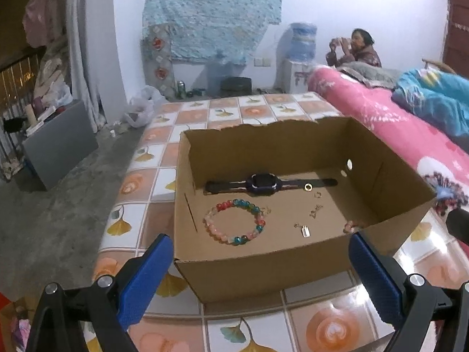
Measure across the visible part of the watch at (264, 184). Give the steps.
Actual span ~ 23.8 cm
Edges: (206, 184), (337, 184)
Span in pixels = 337 - 206 = 131 px
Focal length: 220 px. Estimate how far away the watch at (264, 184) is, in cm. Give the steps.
Depth = focal length * actual span / span in pixels = 220 * 23.8 / 131 = 40.0 cm
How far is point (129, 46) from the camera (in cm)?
141.8
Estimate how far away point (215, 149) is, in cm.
34.7
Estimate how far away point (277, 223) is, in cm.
32.7
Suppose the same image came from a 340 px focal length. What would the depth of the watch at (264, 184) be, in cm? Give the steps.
Depth = focal length * actual span / span in pixels = 340 * 23.8 / 131 = 61.8 cm
